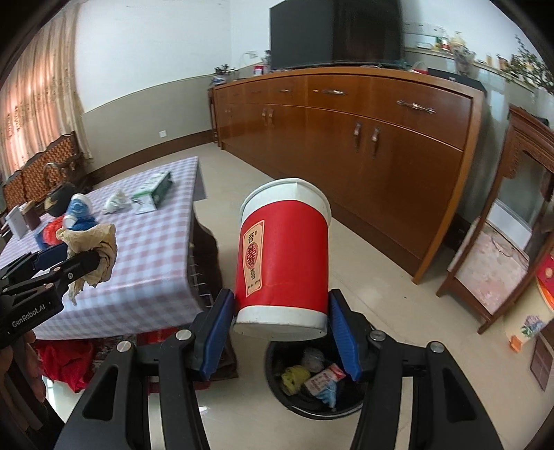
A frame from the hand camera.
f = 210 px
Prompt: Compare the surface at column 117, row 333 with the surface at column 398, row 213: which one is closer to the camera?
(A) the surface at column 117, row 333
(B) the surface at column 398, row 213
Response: A

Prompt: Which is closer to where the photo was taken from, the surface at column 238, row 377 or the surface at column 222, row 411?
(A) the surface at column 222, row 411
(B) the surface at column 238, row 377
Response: A

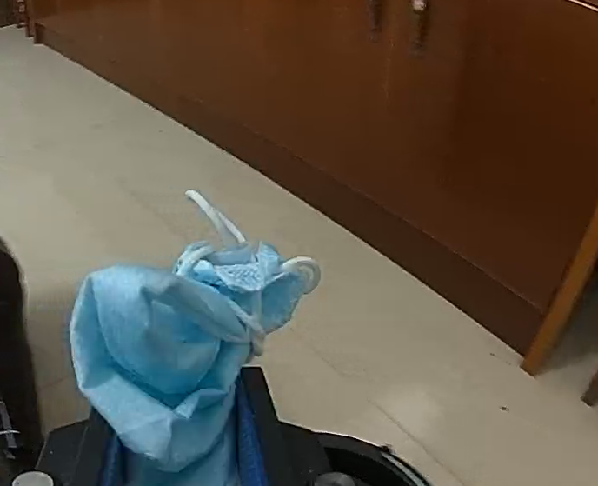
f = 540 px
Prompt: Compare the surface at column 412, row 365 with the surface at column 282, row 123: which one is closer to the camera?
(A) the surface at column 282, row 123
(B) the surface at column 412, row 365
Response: B

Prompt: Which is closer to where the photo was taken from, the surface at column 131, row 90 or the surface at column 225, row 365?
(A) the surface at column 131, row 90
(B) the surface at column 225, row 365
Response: B

